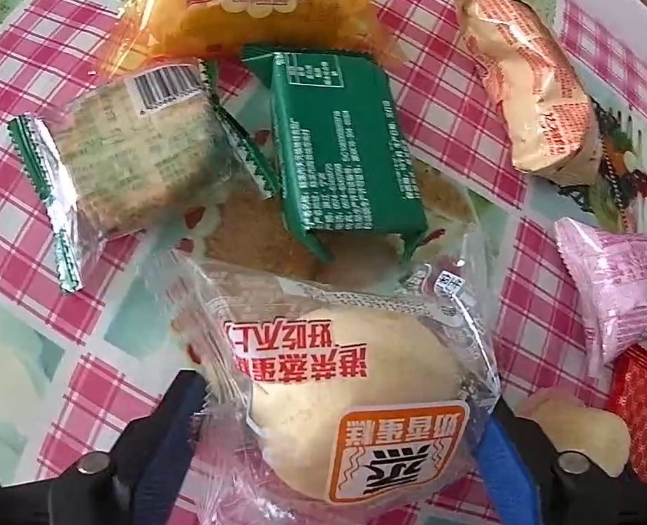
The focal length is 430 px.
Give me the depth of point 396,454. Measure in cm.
9.0 cm.
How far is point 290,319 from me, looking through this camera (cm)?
9.7 cm.
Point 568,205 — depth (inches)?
7.0 in.
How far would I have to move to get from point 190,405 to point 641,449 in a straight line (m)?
0.189 m.
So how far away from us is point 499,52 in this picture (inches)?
6.1 in.
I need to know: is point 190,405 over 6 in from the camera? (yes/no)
No.
